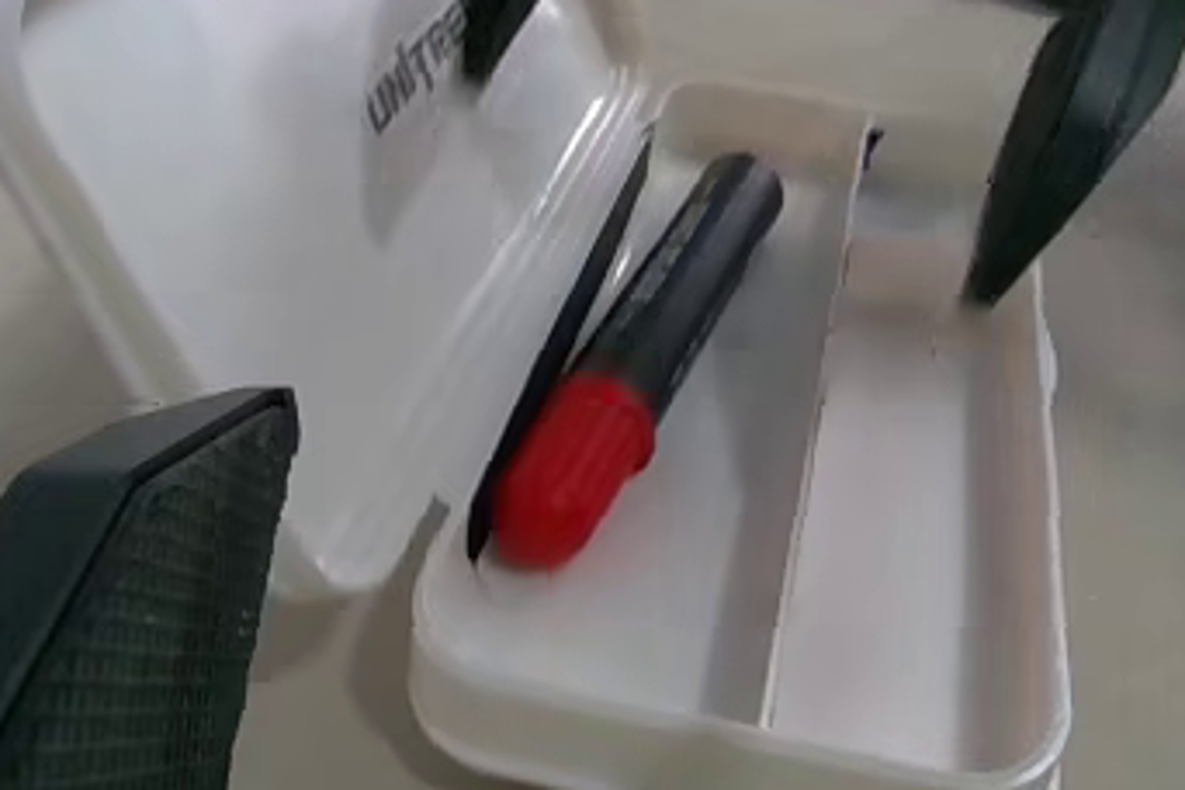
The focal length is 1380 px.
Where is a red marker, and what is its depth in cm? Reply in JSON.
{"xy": [594, 438], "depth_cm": 22.1}
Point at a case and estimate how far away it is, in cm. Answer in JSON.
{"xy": [802, 646], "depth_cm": 20.3}
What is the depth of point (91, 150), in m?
0.16
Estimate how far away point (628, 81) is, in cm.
33.2
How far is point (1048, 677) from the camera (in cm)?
18.9
